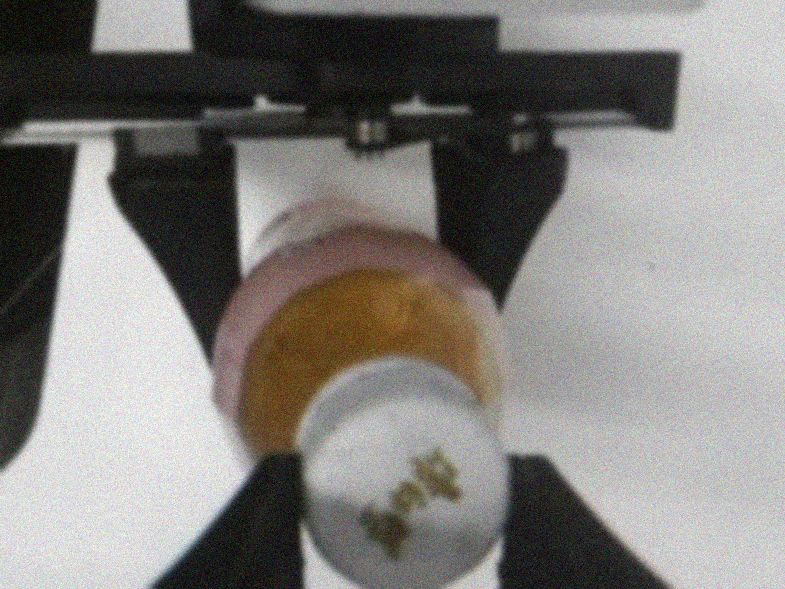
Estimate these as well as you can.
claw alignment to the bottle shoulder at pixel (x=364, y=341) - Left by 0.007 meters and up by 0.019 meters
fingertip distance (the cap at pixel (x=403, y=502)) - 0.018 meters
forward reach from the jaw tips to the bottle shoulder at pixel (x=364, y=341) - 0.024 meters
